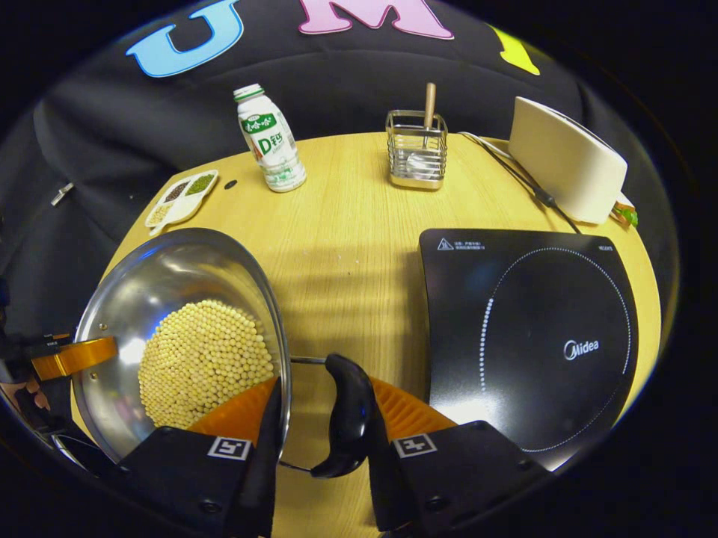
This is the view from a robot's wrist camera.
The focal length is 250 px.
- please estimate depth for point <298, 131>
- Approximately 53.4 cm.
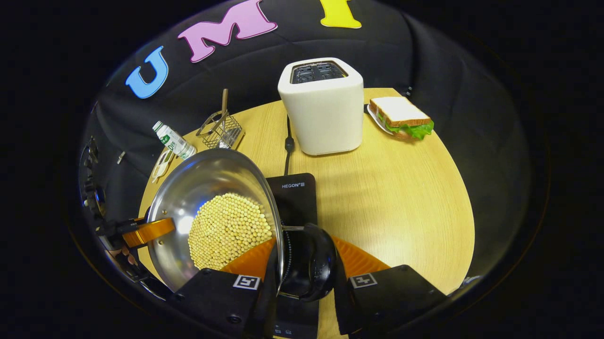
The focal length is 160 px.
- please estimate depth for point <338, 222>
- Approximately 21.9 cm.
